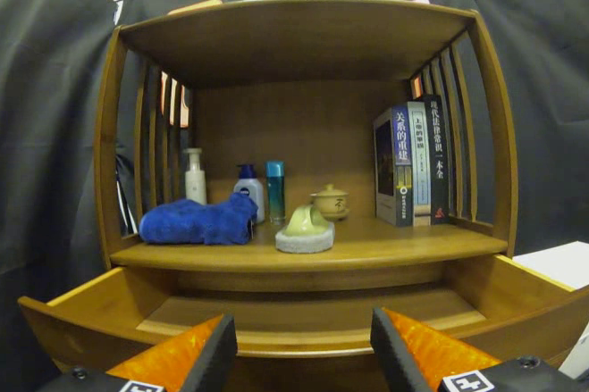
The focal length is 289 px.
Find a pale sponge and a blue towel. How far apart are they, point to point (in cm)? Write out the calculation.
Pale sponge: pixel (304, 231), depth: about 37.1 cm
Blue towel: pixel (200, 223), depth: about 39.4 cm
Offset in the image plane: about 14.9 cm
Depth offset = 39.4 - 37.1 = 2.3 cm
Total distance = sqrt(offset in the image plane^2 + depth offset^2) = sqrt(14.9^2 + 2.3^2) = 15.1 cm
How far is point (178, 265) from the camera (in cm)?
32.6
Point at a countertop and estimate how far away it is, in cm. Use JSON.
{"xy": [400, 248], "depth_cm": 36.1}
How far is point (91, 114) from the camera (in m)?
0.870
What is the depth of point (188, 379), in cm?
7.7
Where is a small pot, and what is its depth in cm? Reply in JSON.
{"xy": [333, 203], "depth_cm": 59.1}
